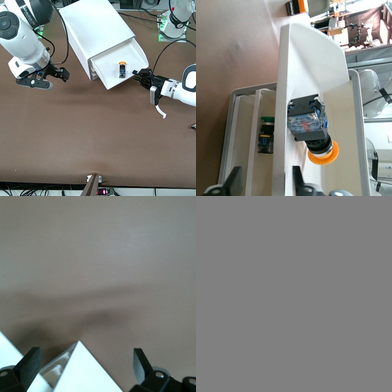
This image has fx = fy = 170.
Please state the horizontal and vertical adjustment that aligns the gripper's axis with the button at pixel (310,128).
=> 4.3 cm right, 4.1 cm up
Project the fingertip-to-button at pixel (310,128) vector onto the approach axis: how long is it?
=> 2.0 cm
